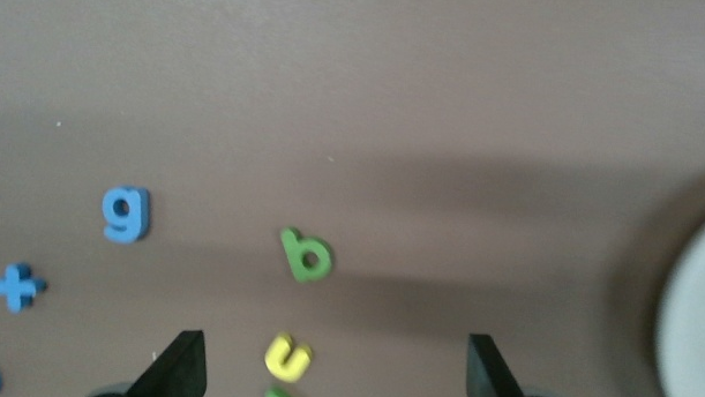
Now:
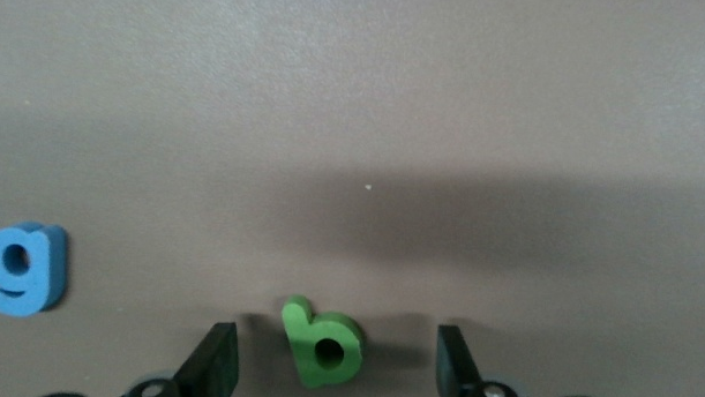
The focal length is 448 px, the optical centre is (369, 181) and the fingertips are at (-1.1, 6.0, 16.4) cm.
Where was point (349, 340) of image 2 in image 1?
[323, 252]
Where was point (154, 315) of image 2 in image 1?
[204, 241]
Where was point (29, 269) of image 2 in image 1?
[128, 214]
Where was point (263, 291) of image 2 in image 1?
[269, 224]
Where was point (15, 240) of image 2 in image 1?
[120, 196]
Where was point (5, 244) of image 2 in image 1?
[114, 198]
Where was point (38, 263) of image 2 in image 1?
[134, 210]
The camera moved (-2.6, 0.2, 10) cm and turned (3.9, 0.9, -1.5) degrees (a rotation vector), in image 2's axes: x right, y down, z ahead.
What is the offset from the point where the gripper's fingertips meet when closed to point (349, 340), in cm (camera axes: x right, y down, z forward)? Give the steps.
Match in image 1: (323, 252)
Lens distortion: small
Without the rotation = (323, 252) rotated by (-3.9, -0.9, 1.5) degrees = (313, 282)
Disparity in y = 282 − 340 = -58 px
Pixels from centre = 282 − 181 = 101 px
Depth = (focal length × move down − pixels from centre × move ahead) / disparity = (448 × 0.2 − 101 × 10) / (-58) = (89.6 − 1010) / (-58) = -920.4 / (-58) = 15.9 cm
Right of the camera = (x − centre x) × depth / focal length = (349 − 369) × 15.9 / 448 = -0.7 cm
Down from the camera = (y − centre y) × depth / focal length = (340 − 181) × 15.9 / 448 = 5.6 cm
Offset = (right, down, depth) − fingertips = (-0.7, 5.6, 15.9) − (-1.1, 6.0, 16.4) = (0.4, -0.4, -0.5) cm
Between the fingers? yes
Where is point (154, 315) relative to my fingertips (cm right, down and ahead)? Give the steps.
Match in image 1: (204, 241)
Lens distortion: small
Without the rotation = (204, 241) rotated by (-3.9, -0.9, 1.5) degrees = (192, 268)
Disparity in y = 268 − 315 = -47 px
Pixels from centre = 268 − 181 = 87 px
Depth = (focal length × move down − pixels from centre × move ahead) / disparity = (448 × 0.2 − 87 × 10) / (-47) = (89.6 − 870) / (-47) = -780.4 / (-47) = 16.6 cm
Right of the camera = (x − centre x) × depth / focal length = (154 − 369) × 16.6 / 448 = -8.0 cm
Down from the camera = (y − centre y) × depth / focal length = (315 − 181) × 16.6 / 448 = 5.0 cm
Offset = (right, down, depth) − fingertips = (-8.0, 5.0, 16.6) − (-1.1, 6.0, 16.4) = (-6.9, -1.0, 0.2) cm
Between the fingers? no
